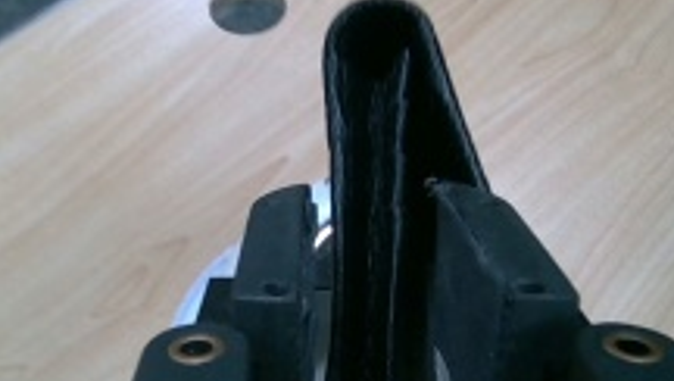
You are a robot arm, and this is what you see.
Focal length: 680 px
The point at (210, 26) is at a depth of 42.8 centimetres.
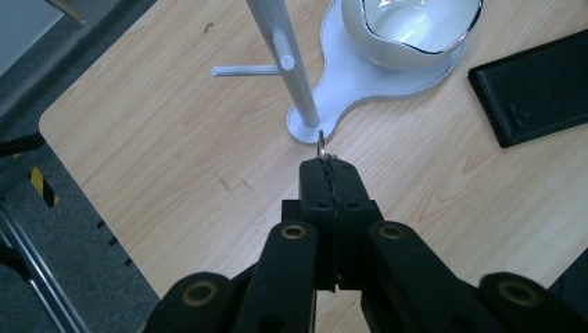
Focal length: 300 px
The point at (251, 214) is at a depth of 35.8 centimetres.
